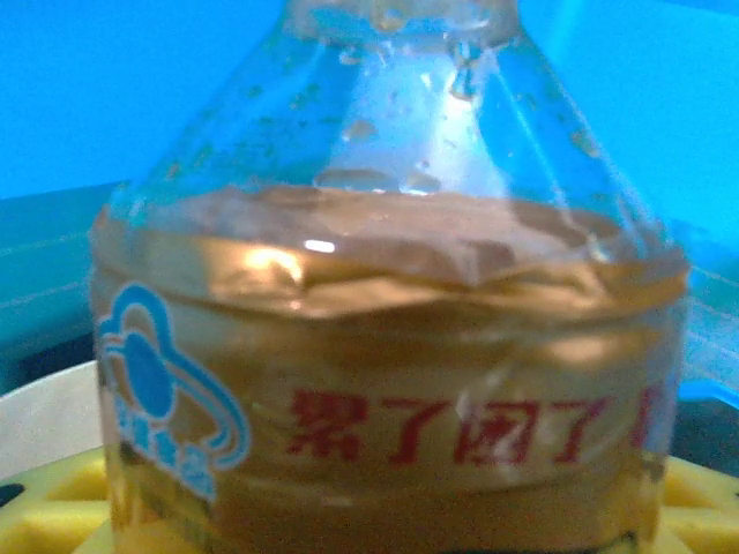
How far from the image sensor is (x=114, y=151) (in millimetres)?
273

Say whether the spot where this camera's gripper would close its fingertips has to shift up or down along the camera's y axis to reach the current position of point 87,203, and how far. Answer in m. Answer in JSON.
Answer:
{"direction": "up", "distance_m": 0.079}

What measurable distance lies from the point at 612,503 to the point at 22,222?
30.4 centimetres

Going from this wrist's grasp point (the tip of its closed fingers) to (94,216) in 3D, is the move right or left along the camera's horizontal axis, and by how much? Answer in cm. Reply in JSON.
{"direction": "left", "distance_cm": 17.5}

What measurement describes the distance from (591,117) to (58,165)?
49.4cm

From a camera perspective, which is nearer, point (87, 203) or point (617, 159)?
point (87, 203)

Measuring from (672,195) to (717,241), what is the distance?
0.064 metres

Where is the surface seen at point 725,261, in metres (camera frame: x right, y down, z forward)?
(0.366, -0.015, 0.456)

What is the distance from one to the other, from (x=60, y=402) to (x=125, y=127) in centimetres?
17.7

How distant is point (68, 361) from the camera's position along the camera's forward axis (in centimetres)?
31.6

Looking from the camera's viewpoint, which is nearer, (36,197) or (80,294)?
(36,197)

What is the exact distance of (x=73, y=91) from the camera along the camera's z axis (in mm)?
247

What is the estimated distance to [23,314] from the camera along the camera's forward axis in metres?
0.275

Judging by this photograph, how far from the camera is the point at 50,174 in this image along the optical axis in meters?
0.250

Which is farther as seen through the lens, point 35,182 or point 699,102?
point 699,102

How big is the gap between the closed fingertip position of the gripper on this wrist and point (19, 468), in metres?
0.298

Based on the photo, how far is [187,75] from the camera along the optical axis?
0.292 m

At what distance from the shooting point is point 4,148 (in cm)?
23.0

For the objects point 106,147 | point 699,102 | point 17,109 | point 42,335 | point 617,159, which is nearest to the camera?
point 17,109

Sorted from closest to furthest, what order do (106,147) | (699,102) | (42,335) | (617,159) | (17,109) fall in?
(17,109) < (106,147) < (42,335) < (699,102) < (617,159)

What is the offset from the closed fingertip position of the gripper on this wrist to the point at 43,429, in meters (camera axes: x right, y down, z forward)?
(-0.206, 0.062, 0.186)

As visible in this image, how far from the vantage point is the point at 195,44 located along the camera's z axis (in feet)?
0.952

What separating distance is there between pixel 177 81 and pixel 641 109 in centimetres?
44.1

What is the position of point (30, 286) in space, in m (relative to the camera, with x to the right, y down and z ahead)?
(-0.206, 0.006, 0.271)

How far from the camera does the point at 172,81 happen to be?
0.939 ft

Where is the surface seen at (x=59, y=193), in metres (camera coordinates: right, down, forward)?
(-0.180, -0.048, 0.259)

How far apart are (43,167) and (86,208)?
0.034 m
